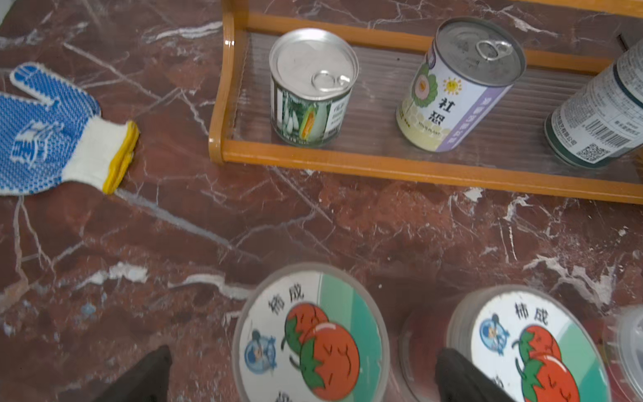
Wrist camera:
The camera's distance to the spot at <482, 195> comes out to 30.5 cm.
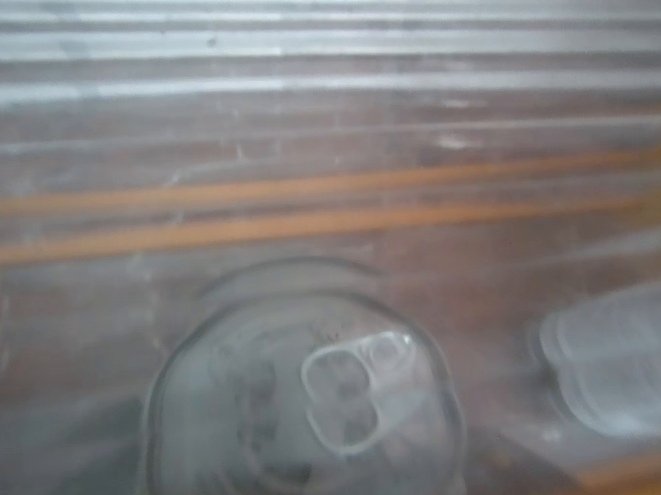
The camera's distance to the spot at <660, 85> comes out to 36.0 cm.
